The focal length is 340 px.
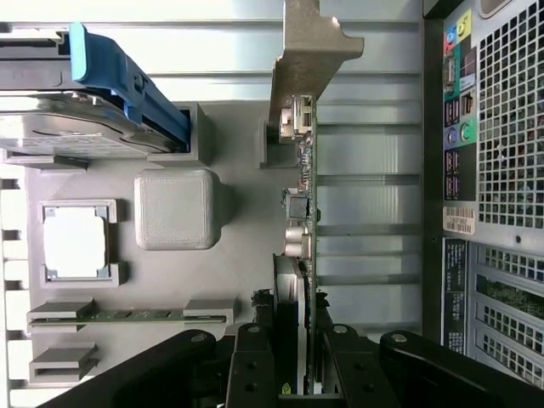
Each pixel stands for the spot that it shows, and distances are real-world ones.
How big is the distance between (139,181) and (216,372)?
6.7 cm

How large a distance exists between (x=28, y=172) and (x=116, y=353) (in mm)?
154

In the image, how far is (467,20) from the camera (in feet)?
0.707

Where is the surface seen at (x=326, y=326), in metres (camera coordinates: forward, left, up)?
(0.116, -0.019, -0.041)

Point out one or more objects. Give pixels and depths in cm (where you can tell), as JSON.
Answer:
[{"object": "CPU", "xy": [76, 243], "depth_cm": 23.9}, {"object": "black round fan", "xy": [289, 293], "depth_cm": 13.3}, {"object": "gpu", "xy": [310, 212], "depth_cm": 14.1}, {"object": "silver bracket", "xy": [312, 59]}, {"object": "RAM stick", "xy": [136, 315], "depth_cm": 24.3}, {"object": "blue caddy", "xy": [127, 82], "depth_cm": 11.6}]

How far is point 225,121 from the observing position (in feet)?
0.836

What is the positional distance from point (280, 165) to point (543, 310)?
0.180m

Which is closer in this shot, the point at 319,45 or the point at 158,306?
the point at 319,45

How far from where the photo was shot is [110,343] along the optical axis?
0.256 meters

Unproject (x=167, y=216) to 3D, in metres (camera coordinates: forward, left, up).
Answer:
(0.115, 0.036, -0.003)

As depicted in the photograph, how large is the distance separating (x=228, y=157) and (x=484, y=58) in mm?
179

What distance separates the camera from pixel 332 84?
258 mm

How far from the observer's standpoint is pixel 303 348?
12.5 centimetres

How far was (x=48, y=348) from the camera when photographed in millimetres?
256

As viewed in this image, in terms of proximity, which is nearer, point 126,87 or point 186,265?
point 126,87

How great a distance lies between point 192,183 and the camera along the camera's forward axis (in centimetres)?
11.5

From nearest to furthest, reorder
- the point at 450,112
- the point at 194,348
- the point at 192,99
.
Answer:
the point at 194,348
the point at 450,112
the point at 192,99

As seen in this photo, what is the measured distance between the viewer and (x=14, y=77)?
105mm
